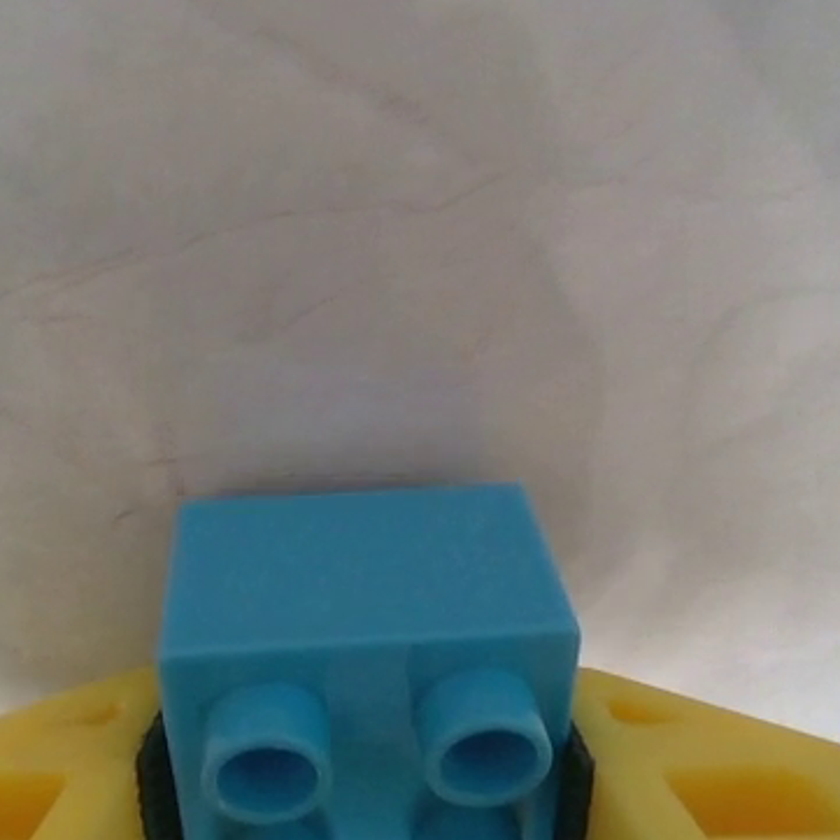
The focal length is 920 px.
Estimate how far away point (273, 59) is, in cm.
7.1
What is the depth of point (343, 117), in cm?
7.3
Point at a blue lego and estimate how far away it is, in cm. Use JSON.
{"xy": [371, 650], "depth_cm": 6.9}
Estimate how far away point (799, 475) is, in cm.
9.5
